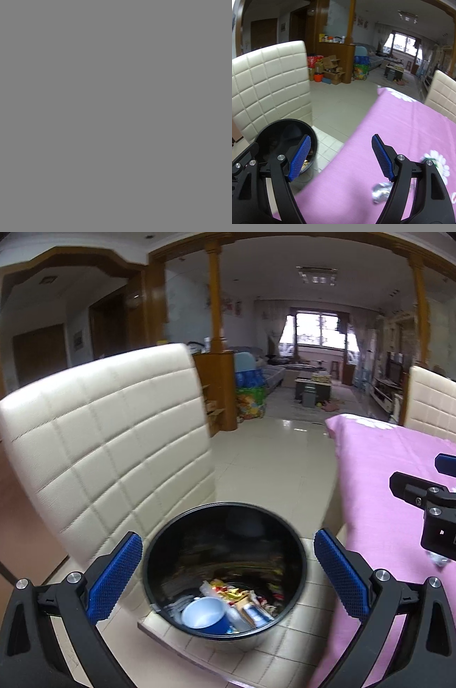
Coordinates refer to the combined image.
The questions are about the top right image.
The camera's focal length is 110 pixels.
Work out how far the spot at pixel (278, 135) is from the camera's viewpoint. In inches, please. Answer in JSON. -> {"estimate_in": 13.6}
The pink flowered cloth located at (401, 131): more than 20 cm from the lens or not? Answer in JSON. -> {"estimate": true}
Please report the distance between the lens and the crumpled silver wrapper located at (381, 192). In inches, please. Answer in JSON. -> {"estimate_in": 5.8}
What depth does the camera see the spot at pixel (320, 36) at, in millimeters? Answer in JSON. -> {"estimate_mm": 1923}
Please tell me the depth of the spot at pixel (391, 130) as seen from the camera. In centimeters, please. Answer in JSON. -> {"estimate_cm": 27.9}
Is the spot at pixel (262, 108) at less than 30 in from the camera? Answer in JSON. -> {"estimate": true}
